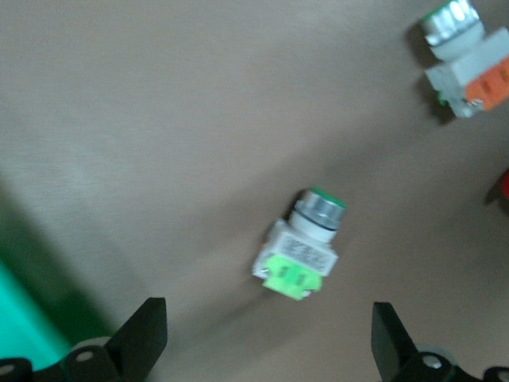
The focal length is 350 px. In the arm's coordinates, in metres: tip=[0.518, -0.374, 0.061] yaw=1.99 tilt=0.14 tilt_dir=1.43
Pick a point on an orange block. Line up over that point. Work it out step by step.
Orange block: at (498, 82)
Spot straight below the gripper: (265, 285)
Offset right in the picture ~ 0.131 m
Offset up in the picture ~ 0.113 m
Picture right, in the arm's axes = (cos(yaw), sin(yaw)) = (cos(1.99), sin(1.99)) = (-0.407, 0.913)
Picture up, in the arm's axes = (-sin(yaw), cos(yaw)) = (-0.913, -0.407)
Move = offset right * picture right + offset up * picture up = 0.131 * (-0.407, 0.913) + 0.113 * (-0.913, -0.407) = (-0.156, 0.074) m
Goal = tip + move = (0.518, -0.374) + (-0.156, 0.074) = (0.362, -0.300) m
Length of the move = sqrt((-0.156)**2 + 0.074**2) = 0.173 m
Lined up to begin with (within 0.02 m)? 0.173 >= 0.02, so no
